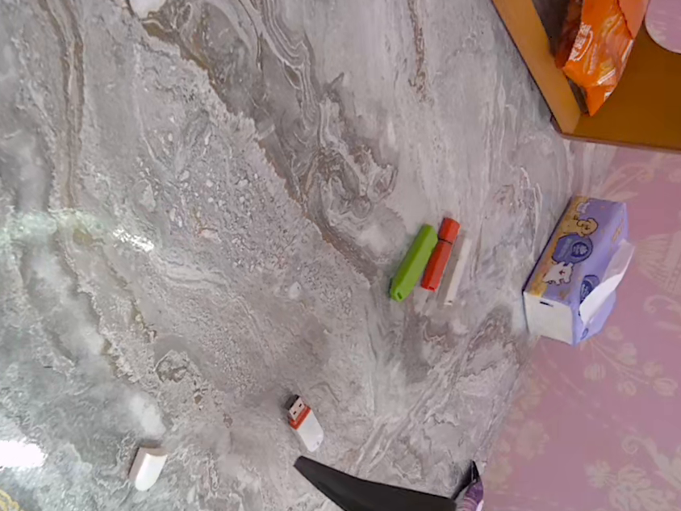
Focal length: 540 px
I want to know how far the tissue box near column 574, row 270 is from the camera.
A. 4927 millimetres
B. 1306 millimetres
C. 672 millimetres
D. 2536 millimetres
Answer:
C.
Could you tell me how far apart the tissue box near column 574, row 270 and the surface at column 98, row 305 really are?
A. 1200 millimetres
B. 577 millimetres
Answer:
B.
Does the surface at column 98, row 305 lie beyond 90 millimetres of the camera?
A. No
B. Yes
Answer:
B.
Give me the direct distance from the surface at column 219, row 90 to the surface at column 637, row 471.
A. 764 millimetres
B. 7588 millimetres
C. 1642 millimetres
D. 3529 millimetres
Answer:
A.
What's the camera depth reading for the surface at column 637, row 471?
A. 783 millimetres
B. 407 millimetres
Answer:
A.
